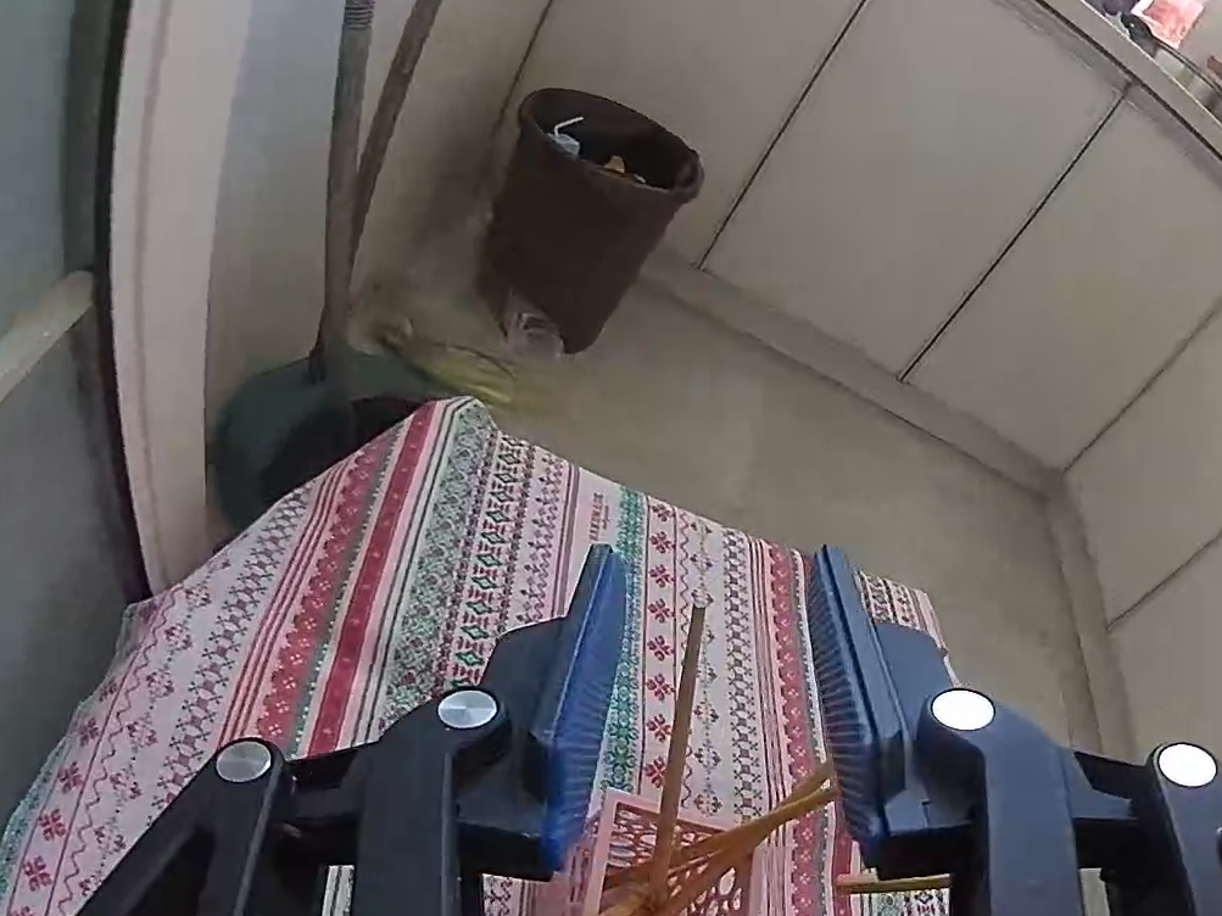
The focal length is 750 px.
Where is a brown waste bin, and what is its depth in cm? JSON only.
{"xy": [573, 229], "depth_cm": 89.6}
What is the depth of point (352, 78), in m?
0.392
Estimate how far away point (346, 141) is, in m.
0.415
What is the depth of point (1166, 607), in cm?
96.3
